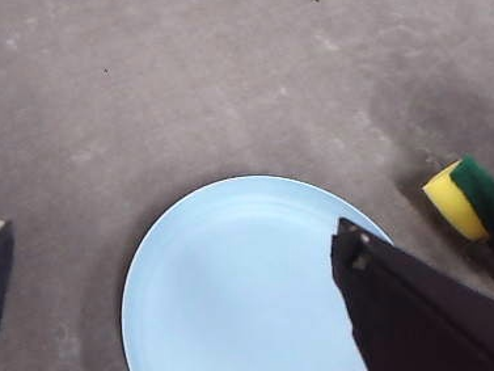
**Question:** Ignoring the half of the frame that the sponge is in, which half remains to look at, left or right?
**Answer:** Left

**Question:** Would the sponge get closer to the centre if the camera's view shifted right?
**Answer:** Yes

